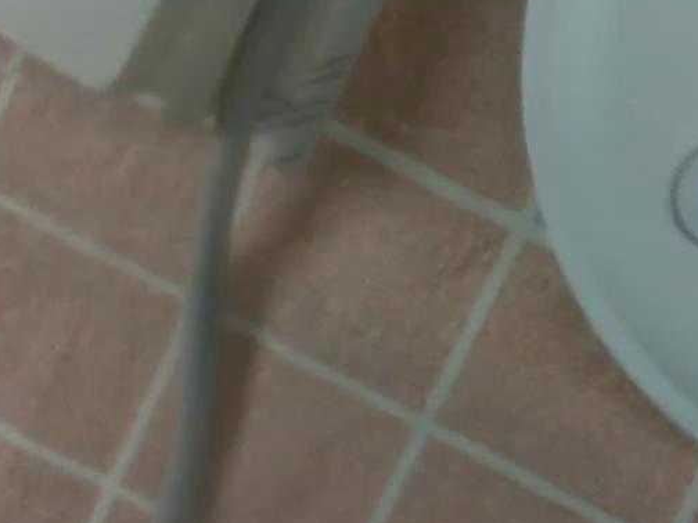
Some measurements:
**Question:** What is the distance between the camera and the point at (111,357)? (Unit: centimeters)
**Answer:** Maybe 24.0 cm.

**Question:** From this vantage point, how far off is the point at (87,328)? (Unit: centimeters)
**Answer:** Roughly 24.1 cm from the viewpoint.

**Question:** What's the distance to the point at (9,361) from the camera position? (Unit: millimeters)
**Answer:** That's 246 mm.

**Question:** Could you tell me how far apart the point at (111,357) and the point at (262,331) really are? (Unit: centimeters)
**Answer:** Approximately 2.9 cm.

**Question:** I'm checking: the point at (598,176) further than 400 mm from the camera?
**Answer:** No.

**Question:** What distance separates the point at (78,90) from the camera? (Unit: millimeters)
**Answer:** The point at (78,90) sits about 237 mm away.

